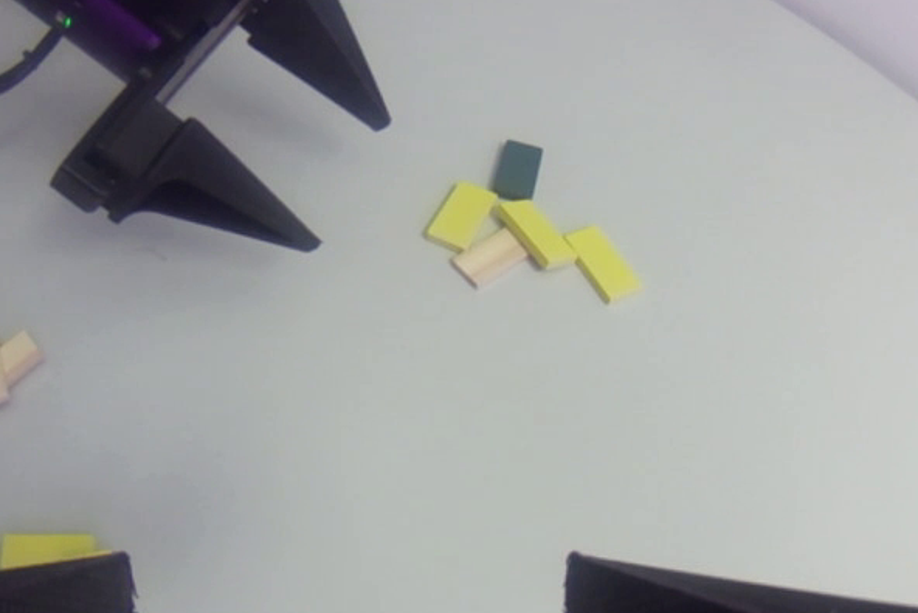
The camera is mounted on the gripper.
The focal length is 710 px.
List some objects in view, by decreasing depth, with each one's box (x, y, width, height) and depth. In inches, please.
1. dark green block: [490, 140, 53, 60], 13.9 in
2. yellow block: [425, 182, 71, 69], 13.4 in
3. light wooden block: [451, 228, 78, 61], 13.0 in
4. yellow block: [566, 227, 76, 77], 12.9 in
5. yellow block: [495, 200, 80, 68], 12.9 in

